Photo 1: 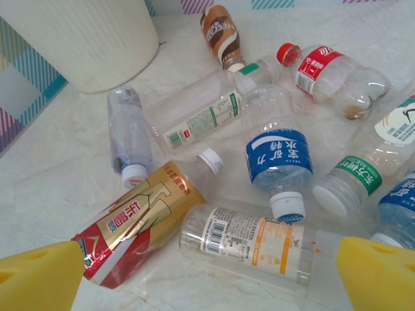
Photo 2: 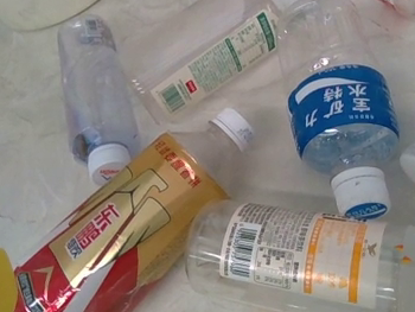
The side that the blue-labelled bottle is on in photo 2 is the right.
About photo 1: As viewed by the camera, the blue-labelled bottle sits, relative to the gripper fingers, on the right.
